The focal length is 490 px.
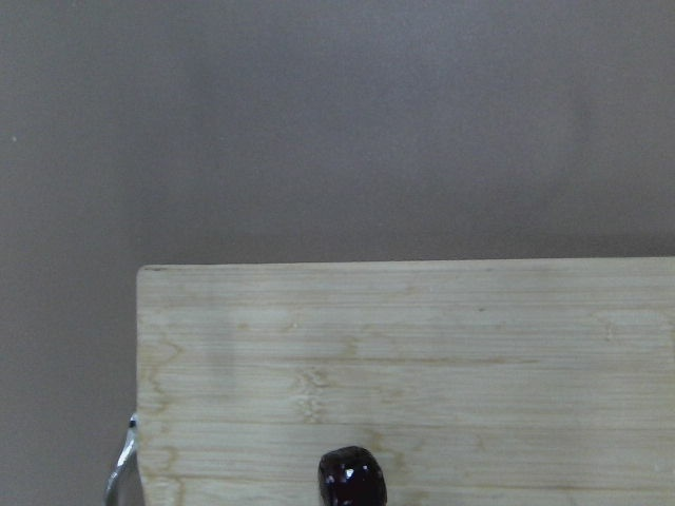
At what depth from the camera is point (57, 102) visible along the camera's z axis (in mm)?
232

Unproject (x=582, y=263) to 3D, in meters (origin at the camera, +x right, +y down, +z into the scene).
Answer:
(0.095, 0.005, 0.191)

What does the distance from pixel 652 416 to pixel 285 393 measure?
145 mm

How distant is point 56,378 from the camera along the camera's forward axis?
8.97 inches

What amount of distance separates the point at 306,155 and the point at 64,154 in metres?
0.12

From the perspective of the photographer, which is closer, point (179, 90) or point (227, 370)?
point (227, 370)

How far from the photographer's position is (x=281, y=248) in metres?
0.22

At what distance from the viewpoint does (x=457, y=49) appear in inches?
8.44

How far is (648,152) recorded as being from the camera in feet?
0.68

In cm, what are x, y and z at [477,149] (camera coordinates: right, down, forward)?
(6.0, -4.5, 21.2)

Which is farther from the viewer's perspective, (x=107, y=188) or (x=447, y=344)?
(x=107, y=188)

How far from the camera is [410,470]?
19.7cm

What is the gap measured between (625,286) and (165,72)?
8.60 inches

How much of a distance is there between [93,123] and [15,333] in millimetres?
106

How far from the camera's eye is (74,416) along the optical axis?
0.742 ft

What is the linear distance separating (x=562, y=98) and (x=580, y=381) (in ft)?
0.39

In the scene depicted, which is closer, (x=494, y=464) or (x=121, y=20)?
(x=494, y=464)

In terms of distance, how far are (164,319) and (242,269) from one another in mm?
40

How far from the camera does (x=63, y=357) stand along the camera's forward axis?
228mm

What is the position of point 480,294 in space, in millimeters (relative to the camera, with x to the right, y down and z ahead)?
(57, 17, 195)

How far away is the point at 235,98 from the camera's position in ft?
0.73
